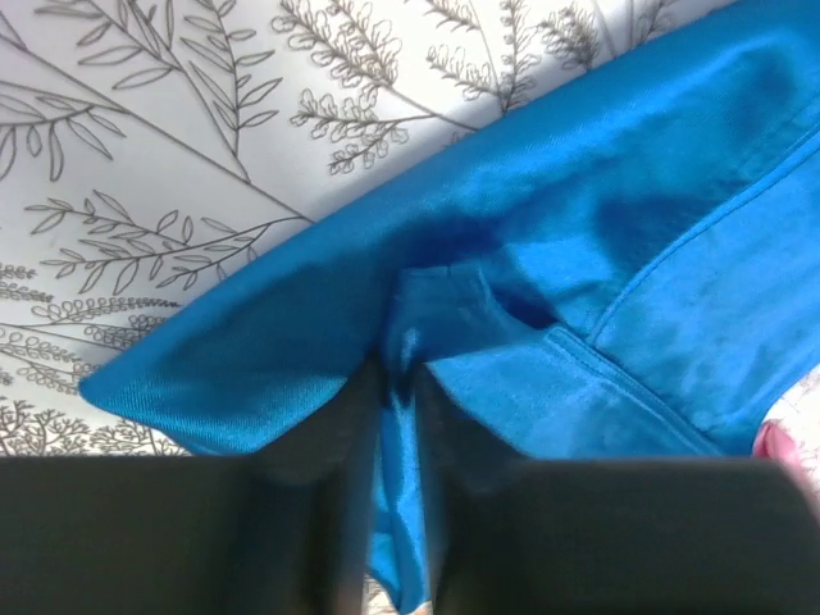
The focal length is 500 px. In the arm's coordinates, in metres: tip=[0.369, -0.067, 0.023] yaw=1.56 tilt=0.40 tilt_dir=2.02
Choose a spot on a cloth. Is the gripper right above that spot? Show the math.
Cloth: at (584, 265)
Where the gripper would land: (395, 372)
Error right in the picture ≈ 0.059 m
Error up in the picture ≈ 0.026 m
Picture right, in the arm's axes = (cos(yaw), sin(yaw)) = (cos(1.56), sin(1.56)) = (0.011, 1.000)
Picture up, in the arm's axes = (-sin(yaw), cos(yaw)) = (-1.000, 0.011)
Move = error right × picture right + error up × picture up = 0.059 × (0.011, 1.000) + 0.026 × (-1.000, 0.011) = (-0.025, 0.059) m
Goal = tip + move = (0.369, -0.067) + (-0.025, 0.059) = (0.344, -0.008) m
Length of the move = √((-0.025)² + 0.059²) = 0.064 m
Lined up (within 0.02 m)? 0.064 ≥ 0.02, so no
